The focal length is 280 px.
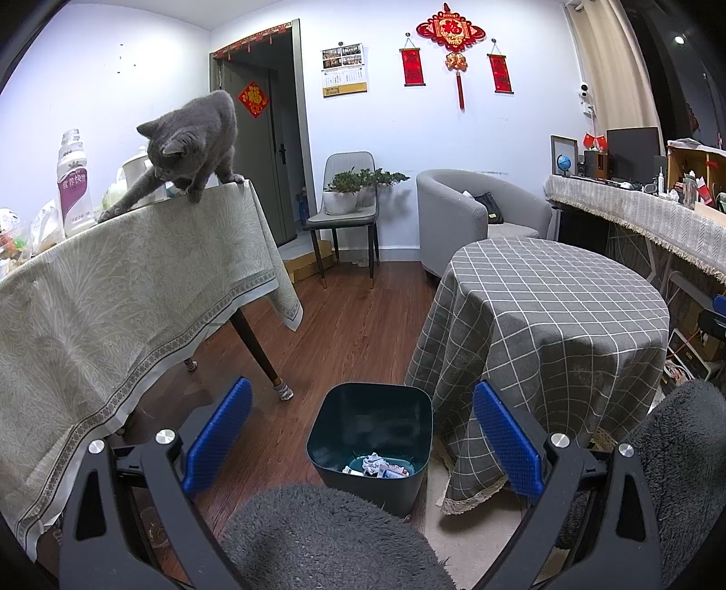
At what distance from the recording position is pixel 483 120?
4.861 feet

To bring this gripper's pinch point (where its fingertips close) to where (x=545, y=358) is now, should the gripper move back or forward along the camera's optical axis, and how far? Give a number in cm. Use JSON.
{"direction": "forward", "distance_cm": 17.2}

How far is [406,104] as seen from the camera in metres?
1.540

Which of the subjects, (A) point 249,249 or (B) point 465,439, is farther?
(A) point 249,249

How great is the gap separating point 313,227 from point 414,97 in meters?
1.152

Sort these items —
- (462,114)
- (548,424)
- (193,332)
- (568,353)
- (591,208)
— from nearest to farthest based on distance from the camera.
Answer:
(568,353) < (548,424) < (193,332) < (591,208) < (462,114)

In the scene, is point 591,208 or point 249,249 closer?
point 249,249

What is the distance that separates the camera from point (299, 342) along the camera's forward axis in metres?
1.245

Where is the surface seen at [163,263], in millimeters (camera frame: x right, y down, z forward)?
(-338, -63, 385)

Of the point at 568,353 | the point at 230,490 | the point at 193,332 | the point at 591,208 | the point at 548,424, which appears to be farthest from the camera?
the point at 591,208

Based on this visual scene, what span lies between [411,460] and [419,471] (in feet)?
1.068

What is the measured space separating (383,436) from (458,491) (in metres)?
0.293

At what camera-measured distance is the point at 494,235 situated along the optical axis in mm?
1251

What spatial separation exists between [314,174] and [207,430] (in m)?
2.089

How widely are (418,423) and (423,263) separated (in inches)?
45.37

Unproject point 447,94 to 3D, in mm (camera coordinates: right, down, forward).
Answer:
(592, -1403, 1448)

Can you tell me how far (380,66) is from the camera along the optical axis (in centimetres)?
142.4

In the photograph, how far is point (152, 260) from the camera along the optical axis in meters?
0.364

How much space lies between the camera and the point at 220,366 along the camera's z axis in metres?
1.112

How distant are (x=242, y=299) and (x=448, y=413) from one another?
52.8 centimetres

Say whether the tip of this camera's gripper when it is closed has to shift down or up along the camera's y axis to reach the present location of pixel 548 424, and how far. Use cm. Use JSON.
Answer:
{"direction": "down", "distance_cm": 16.7}

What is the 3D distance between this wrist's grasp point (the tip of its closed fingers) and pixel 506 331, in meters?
0.288

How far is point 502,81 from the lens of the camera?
50.94 inches

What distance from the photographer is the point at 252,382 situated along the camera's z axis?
101.4 centimetres

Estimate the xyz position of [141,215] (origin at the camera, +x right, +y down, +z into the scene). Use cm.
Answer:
(-35.4, -13.7, 33.1)

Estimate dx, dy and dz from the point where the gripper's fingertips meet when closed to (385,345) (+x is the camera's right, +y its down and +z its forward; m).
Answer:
(0.105, 0.155, 1.042)
